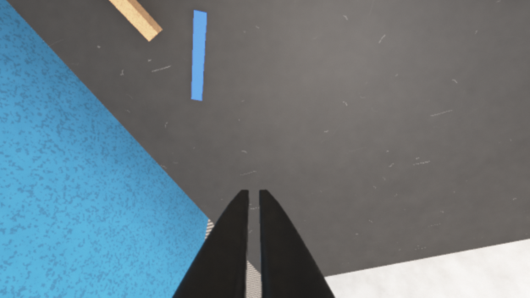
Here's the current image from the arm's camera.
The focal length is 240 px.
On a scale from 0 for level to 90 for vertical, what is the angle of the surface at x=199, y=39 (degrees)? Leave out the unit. 0
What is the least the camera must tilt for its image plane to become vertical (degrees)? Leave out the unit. 51
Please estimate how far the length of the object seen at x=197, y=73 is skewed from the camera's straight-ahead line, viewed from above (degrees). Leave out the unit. 14
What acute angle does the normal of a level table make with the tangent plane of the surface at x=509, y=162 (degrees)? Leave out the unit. 90
